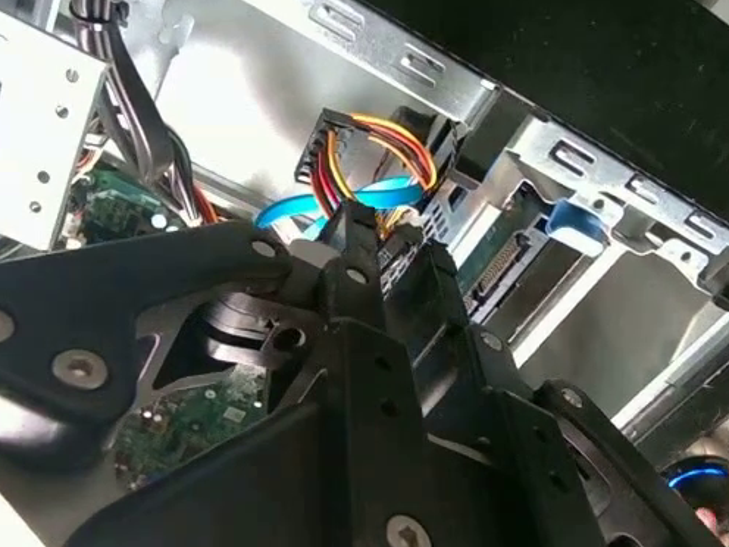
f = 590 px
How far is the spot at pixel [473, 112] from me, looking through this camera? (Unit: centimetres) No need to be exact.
~15 cm
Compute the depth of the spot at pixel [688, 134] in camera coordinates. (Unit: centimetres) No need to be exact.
~14 cm
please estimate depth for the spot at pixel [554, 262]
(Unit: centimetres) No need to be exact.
~19 cm
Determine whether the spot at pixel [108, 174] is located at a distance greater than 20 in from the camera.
no
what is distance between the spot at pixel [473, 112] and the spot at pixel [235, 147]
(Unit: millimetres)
~204 mm
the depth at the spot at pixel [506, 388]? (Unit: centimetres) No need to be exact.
~11 cm
